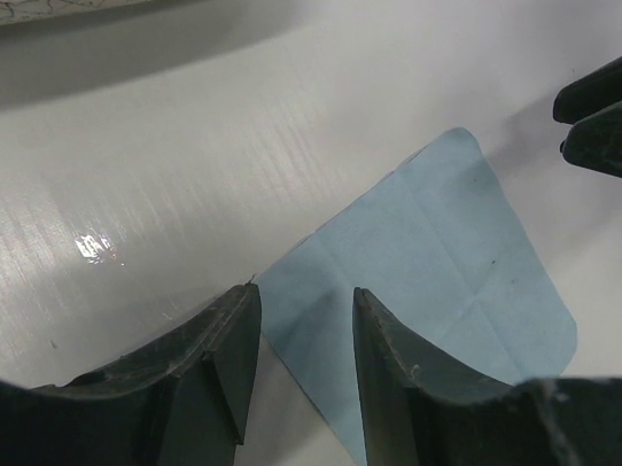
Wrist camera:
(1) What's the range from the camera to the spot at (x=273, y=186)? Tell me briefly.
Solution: Seen from the camera, the spot at (x=273, y=186) lies at a depth of 0.164 m.
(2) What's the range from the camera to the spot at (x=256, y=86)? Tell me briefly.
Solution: Seen from the camera, the spot at (x=256, y=86) lies at a depth of 0.166 m.
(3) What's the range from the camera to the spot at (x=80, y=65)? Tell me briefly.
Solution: Seen from the camera, the spot at (x=80, y=65) lies at a depth of 0.140 m.
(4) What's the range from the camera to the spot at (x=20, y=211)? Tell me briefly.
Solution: Seen from the camera, the spot at (x=20, y=211) lies at a depth of 0.128 m.
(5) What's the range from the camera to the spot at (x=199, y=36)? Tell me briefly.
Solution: Seen from the camera, the spot at (x=199, y=36) lies at a depth of 0.159 m.
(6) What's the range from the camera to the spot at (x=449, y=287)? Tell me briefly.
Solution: Seen from the camera, the spot at (x=449, y=287) lies at a depth of 0.196 m.
